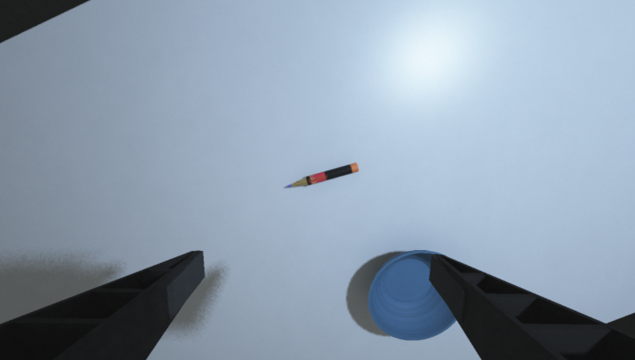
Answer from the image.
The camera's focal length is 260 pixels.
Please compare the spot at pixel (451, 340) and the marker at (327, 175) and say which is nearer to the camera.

marker at (327, 175)

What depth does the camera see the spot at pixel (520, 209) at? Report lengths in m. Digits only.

0.338

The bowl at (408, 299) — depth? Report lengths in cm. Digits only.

35.6

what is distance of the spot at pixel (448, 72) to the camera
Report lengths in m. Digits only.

0.302

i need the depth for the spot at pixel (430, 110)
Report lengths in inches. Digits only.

12.2

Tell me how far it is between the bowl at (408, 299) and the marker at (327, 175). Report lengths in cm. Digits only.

20.6

